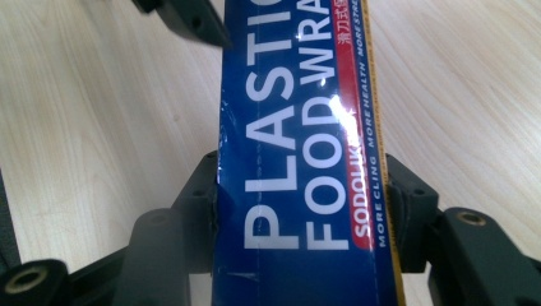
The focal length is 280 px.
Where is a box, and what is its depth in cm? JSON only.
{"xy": [305, 249], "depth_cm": 5.9}
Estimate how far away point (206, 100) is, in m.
0.253
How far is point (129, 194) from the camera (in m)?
0.226
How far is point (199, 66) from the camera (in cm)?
26.4
